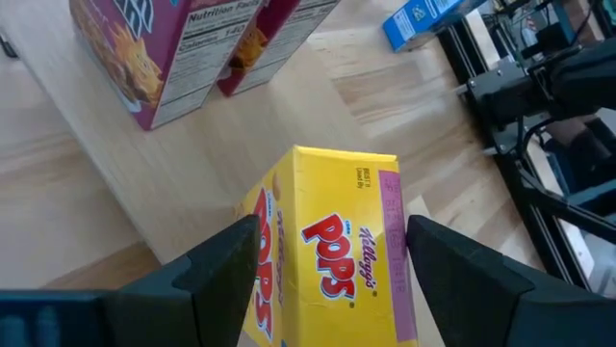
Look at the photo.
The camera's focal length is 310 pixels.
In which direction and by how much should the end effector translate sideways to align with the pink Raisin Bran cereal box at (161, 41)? Something like 69 millimeters left.
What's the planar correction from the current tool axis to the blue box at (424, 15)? The gripper should go 129 millimeters right and 110 millimeters up.
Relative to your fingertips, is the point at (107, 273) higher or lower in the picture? In the picture, the point at (107, 273) appears lower than the fingertips.
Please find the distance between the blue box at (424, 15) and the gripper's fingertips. About 367 millimeters from the blue box at (424, 15).
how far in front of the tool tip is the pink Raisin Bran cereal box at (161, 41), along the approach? About 37 millimeters.
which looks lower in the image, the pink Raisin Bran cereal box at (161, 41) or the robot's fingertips The robot's fingertips are lower in the image.
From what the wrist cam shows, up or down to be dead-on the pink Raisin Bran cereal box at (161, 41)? I'd say up.
